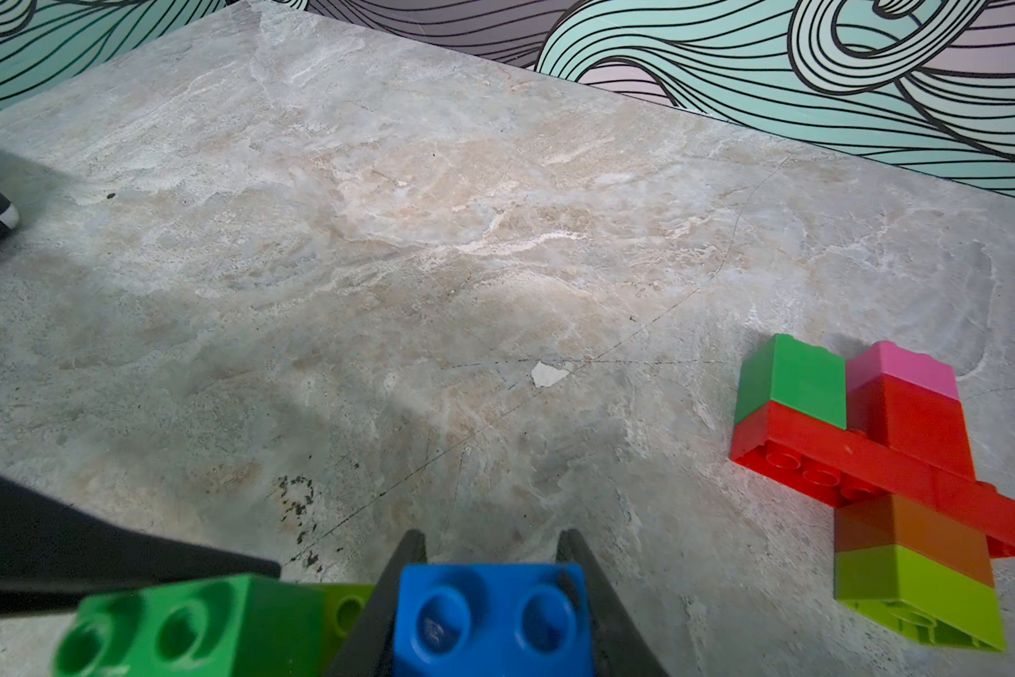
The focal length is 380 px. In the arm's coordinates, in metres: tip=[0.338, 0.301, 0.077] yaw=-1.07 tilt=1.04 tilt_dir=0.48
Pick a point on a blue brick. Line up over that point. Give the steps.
Blue brick: at (493, 622)
Spot straight below the gripper: (479, 571)
Offset right in the image ≈ -0.001 m
Offset up in the image ≈ -0.012 m
Image right, in the arm's axes = (cos(yaw), sin(yaw)) = (cos(-1.07), sin(-1.07)) = (0.480, -0.877)
Image up, in the arm's axes = (-sin(yaw), cos(yaw)) = (0.877, 0.480)
Move = offset right × image right + offset up × image up = -0.001 × (0.480, -0.877) + (-0.012) × (0.877, 0.480) = (-0.011, -0.005) m
Target = tip + move = (0.338, 0.301) + (-0.011, -0.005) = (0.327, 0.296) m
Length of the move = √((-0.011)² + (-0.005)²) = 0.012 m
Already lined up (within 0.02 m)? 0.012 < 0.02, so yes
